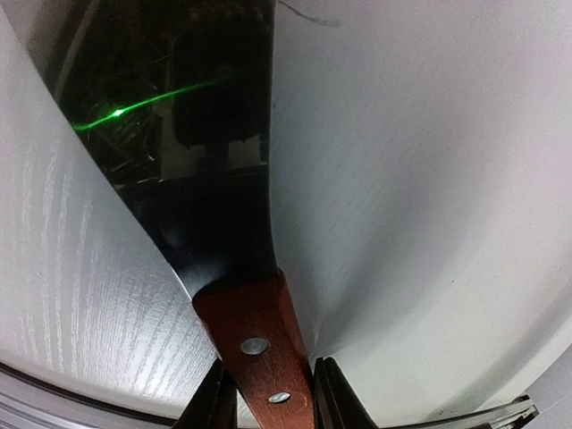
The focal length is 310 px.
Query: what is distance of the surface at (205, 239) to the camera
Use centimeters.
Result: 6.7cm
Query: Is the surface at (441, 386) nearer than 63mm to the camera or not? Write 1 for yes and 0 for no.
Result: 0
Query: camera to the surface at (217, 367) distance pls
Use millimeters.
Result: 83mm
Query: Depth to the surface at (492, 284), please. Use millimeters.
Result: 104mm
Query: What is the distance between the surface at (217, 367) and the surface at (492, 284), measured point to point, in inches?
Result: 4.3in
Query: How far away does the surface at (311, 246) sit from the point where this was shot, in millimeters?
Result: 76mm
